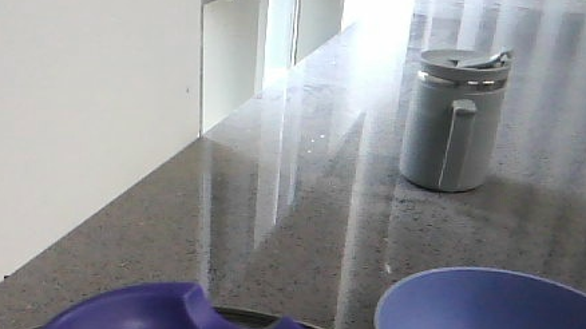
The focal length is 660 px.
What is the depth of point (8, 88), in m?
0.46
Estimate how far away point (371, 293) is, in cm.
49.3
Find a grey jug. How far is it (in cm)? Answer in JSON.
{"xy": [455, 107], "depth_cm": 60.6}
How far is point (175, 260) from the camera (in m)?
0.53
